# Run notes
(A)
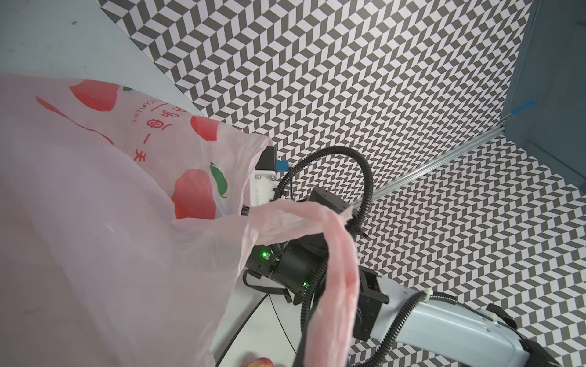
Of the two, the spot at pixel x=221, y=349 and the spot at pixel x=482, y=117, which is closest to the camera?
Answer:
the spot at pixel x=221, y=349
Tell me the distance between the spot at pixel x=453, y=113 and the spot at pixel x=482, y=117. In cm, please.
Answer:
around 15.8 cm
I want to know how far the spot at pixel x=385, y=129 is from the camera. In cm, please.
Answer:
around 74.3 cm
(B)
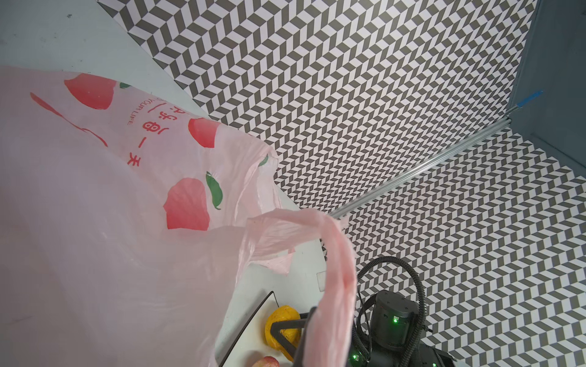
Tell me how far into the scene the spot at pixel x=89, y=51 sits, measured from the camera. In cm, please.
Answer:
around 32.3 cm
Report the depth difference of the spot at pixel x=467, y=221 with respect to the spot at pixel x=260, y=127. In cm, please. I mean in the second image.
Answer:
around 15.9 cm
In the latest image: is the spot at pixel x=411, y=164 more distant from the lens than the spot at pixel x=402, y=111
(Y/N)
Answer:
Y
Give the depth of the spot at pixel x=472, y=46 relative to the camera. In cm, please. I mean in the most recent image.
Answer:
around 59.8 cm
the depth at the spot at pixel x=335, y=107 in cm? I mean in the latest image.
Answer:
around 63.8 cm
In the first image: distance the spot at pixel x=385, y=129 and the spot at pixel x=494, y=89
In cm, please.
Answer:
around 40.3 cm
